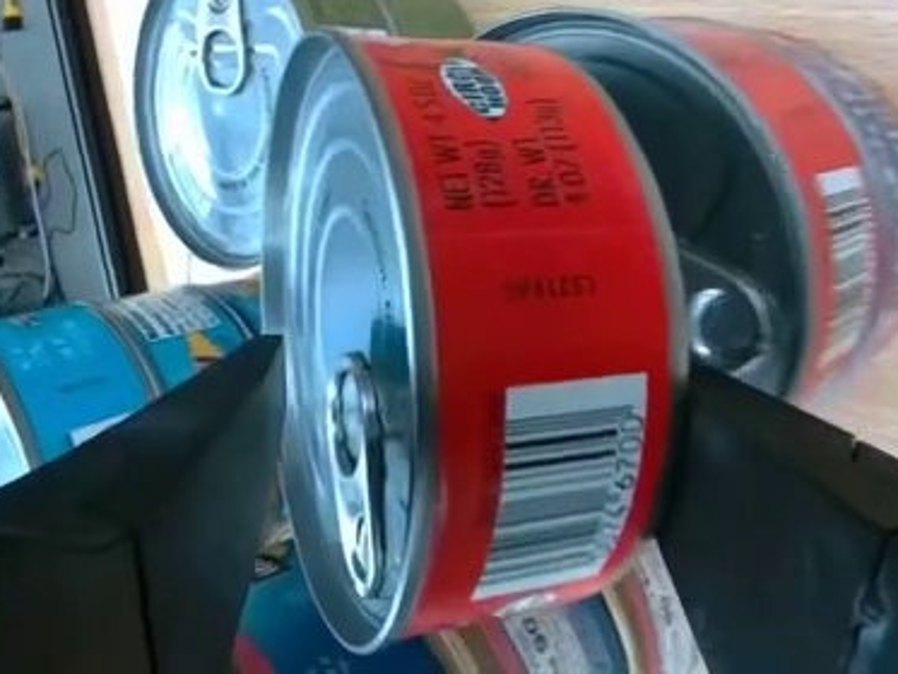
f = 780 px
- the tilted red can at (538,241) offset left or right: 0.3 inches to the right.
